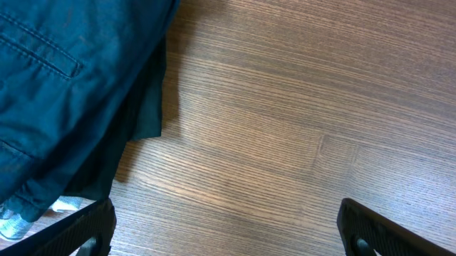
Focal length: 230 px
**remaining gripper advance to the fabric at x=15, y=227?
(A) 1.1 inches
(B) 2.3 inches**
B

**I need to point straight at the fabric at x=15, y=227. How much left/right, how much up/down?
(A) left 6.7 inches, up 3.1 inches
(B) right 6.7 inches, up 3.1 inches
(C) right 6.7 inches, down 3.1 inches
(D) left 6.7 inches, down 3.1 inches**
D

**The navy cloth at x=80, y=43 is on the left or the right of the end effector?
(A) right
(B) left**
B

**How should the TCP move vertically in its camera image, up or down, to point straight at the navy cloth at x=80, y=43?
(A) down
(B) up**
B

